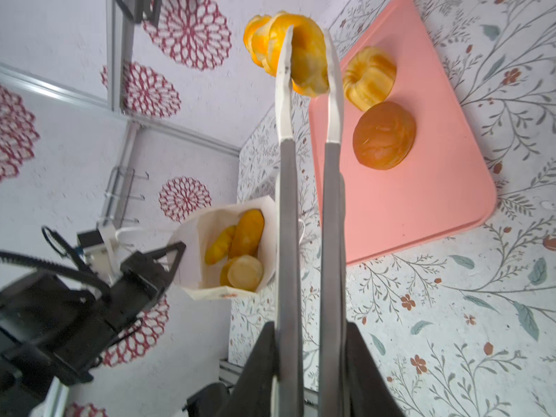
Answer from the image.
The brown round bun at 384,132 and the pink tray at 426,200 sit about 10.1 centimeters from each other.
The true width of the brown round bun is 8.3 centimeters.
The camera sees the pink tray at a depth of 29.7 centimeters.
